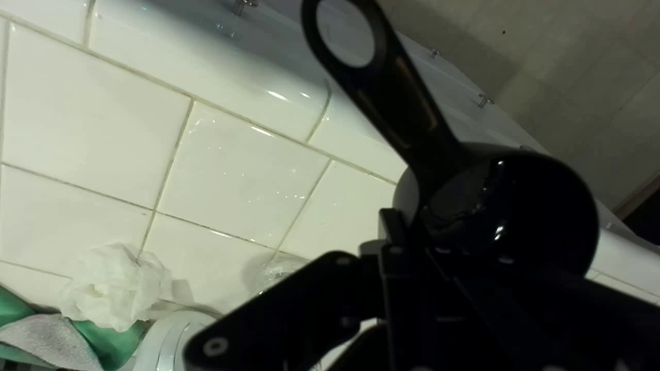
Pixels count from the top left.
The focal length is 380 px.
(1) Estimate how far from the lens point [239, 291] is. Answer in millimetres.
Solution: Roughly 386 mm from the viewpoint.
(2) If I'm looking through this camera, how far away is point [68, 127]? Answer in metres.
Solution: 0.272 m.
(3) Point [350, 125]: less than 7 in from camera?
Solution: Nope
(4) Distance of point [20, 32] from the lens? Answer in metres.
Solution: Depth: 0.235 m.
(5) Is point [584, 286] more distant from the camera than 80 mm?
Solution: Yep
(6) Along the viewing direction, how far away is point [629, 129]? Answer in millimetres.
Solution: Its depth is about 1380 mm.
